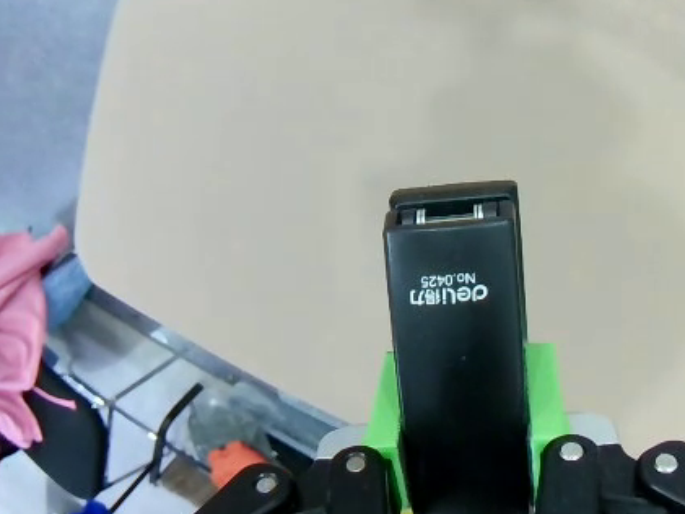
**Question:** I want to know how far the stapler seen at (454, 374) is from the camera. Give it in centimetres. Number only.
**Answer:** 12.0

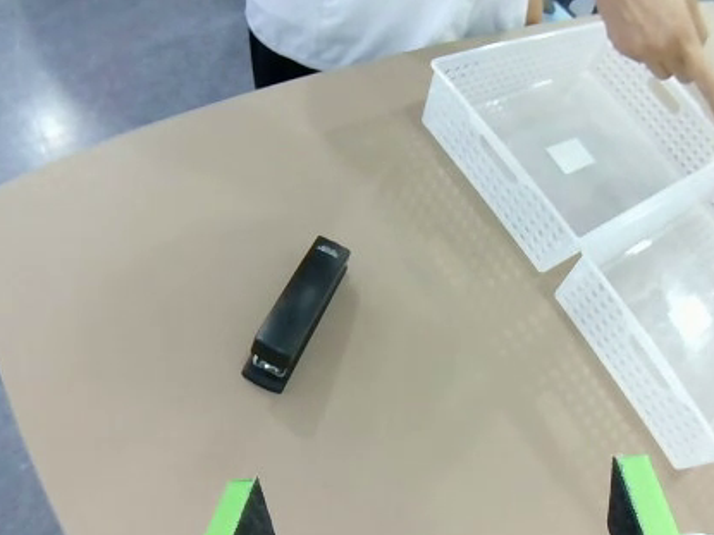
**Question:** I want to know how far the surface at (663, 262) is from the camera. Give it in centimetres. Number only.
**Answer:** 58.6

